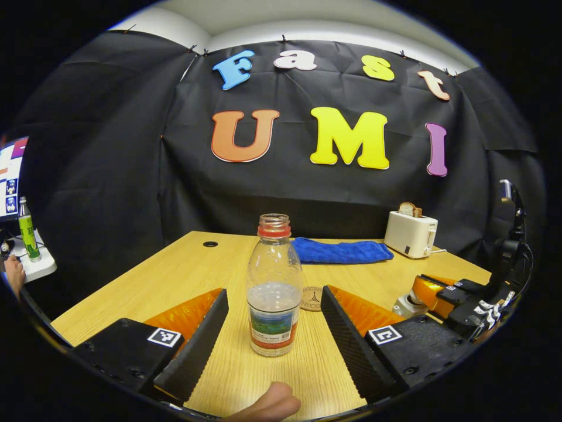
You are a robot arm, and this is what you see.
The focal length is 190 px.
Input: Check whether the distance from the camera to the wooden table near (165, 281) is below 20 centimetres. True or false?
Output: false
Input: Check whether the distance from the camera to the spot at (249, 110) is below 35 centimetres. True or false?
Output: false
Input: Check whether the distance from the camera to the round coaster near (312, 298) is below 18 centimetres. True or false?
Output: false
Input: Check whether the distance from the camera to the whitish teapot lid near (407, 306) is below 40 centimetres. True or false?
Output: true
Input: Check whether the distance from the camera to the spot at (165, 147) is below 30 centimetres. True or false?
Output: false
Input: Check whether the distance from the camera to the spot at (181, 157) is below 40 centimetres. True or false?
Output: false
